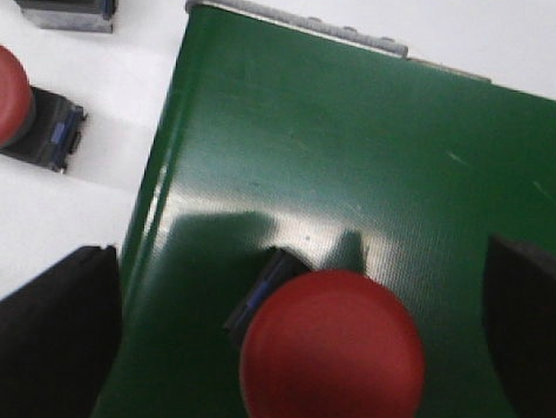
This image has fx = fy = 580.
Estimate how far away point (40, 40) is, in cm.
26.4
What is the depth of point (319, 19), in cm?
28.2
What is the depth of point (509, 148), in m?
0.21
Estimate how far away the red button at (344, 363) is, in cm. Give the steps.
Real size ≈ 3.9 cm
Opposite edges: (241, 363), (424, 363)
Apparent size = 424 − 241 = 183 px
Distance from the camera = focal length × real size ÷ apparent size = 580 × 3.9 ÷ 183 = 12.4 cm
